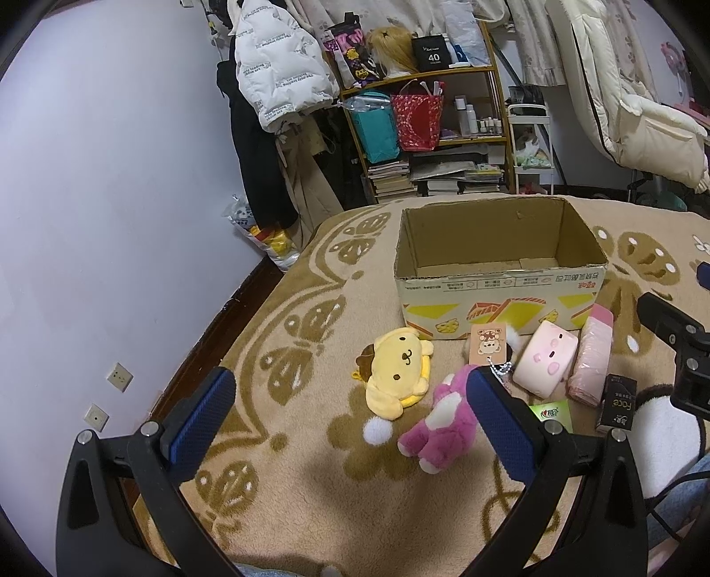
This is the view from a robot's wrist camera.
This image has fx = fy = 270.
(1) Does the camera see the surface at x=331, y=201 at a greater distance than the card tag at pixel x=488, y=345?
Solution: yep
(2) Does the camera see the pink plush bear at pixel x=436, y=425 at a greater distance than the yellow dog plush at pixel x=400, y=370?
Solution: nope
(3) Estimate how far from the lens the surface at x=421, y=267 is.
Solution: approximately 42.9cm
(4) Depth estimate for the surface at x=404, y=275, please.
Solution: approximately 31.8cm
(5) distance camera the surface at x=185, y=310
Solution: approximately 102.2cm
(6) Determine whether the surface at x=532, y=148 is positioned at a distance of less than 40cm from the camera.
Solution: nope
